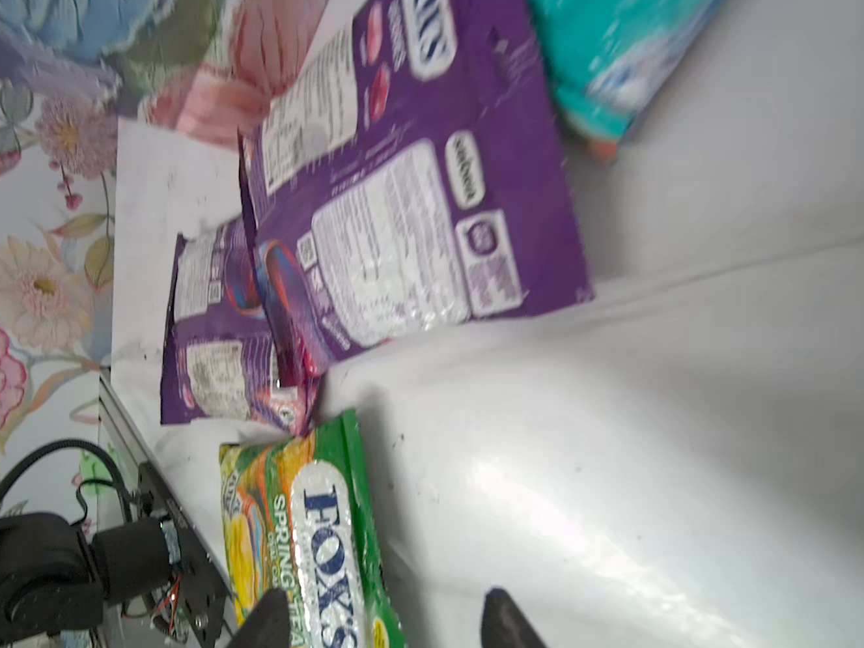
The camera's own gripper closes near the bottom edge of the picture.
How big a vertical shift, in the gripper frame, aims the gripper at the purple pouch near [412, 198]? Up by 2.7 inches
Which side of the fingers is the purple pouch near [412, 198] on, and how far over? Right by 0.5 inches
How far do the arm's fingertips sit from the green snack pouch near [299, 529]? Roughly 5.3 inches
Is the gripper going to be short of the purple pouch near [412, 198] even after moving 5 inches in the direction it points? True or false? False
